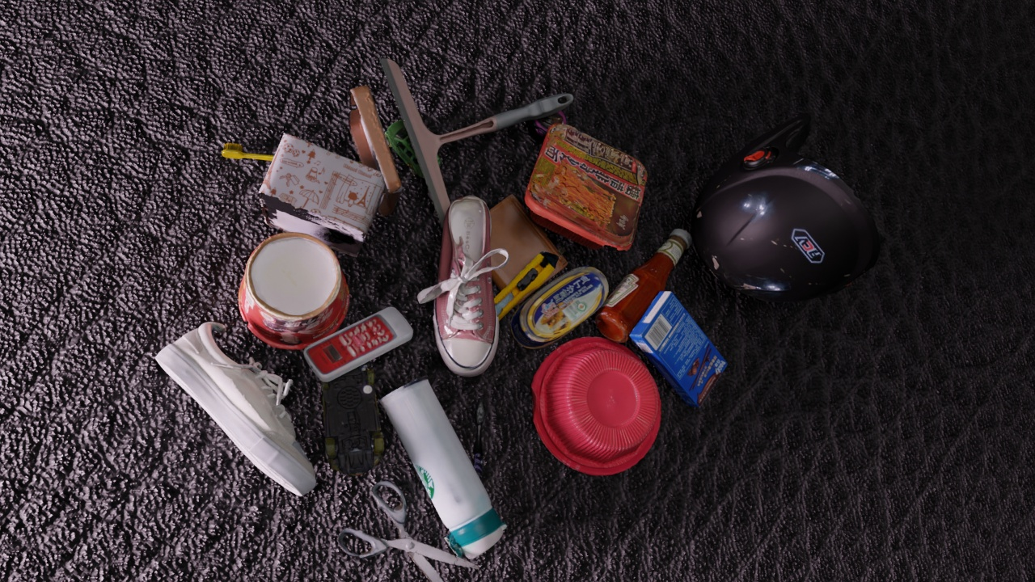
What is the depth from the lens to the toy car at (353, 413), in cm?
92.3
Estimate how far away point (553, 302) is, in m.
1.006
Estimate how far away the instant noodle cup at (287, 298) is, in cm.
91.0
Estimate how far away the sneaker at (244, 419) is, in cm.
88.0
